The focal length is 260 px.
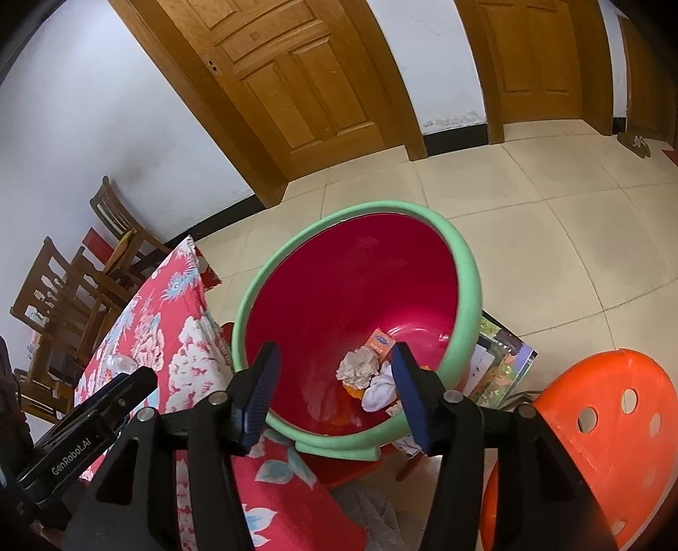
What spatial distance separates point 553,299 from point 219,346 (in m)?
0.825

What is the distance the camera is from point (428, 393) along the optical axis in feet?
0.261

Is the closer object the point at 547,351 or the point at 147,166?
the point at 547,351

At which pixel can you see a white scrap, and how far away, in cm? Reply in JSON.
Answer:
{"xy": [379, 392], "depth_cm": 34.4}

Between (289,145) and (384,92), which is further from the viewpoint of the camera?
(289,145)

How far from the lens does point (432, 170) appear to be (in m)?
1.091

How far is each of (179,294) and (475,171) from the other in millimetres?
1182

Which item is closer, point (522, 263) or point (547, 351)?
point (547, 351)

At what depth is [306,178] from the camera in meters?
1.538

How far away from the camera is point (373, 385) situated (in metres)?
0.359

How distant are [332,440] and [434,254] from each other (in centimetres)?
20.0

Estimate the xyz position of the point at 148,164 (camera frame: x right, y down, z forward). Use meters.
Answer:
(-1.201, -0.745, 1.216)

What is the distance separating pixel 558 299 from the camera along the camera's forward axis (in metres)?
0.560

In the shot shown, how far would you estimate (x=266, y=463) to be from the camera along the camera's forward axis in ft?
0.519

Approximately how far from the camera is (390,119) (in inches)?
47.25

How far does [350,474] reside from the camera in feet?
0.709

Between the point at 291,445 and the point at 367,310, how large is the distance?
0.811 feet

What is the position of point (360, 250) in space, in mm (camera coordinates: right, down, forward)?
(30, -38, 322)

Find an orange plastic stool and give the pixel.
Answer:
(602,432)

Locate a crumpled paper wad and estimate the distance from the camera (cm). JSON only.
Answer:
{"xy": [358, 368], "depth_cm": 37.0}

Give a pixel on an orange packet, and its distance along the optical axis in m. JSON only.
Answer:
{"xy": [382, 342], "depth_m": 0.405}
